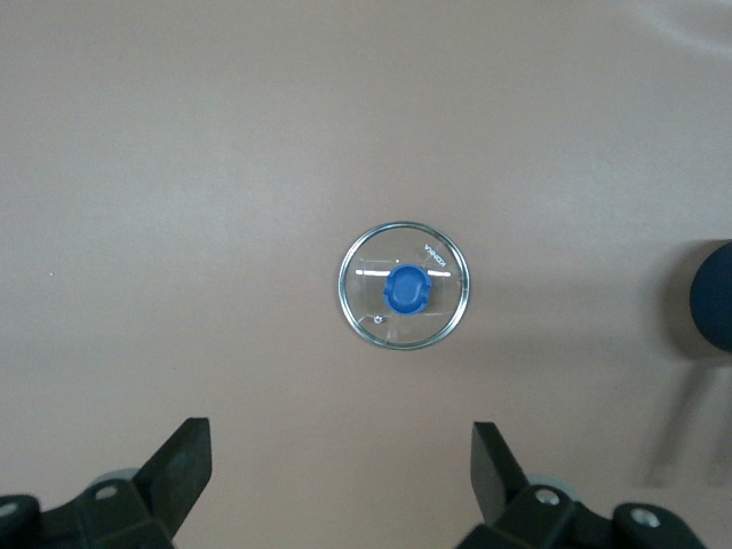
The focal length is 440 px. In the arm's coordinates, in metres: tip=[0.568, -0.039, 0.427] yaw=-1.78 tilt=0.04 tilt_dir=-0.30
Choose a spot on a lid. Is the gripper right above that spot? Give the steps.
Lid: pixel (405, 280)
Going straight down, the gripper lands at: (361, 312)
Offset right in the picture ≈ 0.055 m
Offset up in the picture ≈ 0.042 m
Picture right, in the arm's axes = (cos(yaw), sin(yaw)) = (cos(-1.78), sin(-1.78)) = (-0.208, -0.978)
Picture up, in the arm's axes = (-sin(yaw), cos(yaw)) = (0.978, -0.208)
Move = offset right * picture right + offset up * picture up = 0.055 * (-0.208, -0.978) + 0.042 * (0.978, -0.208) = (0.030, -0.063) m
Target = tip + move = (0.568, -0.039) + (0.030, -0.063) = (0.598, -0.102) m
Distance to move = sqrt(0.030^2 + (-0.063)^2) = 0.070 m
Lined up (within 0.02 m)? 0.070 >= 0.02, so no
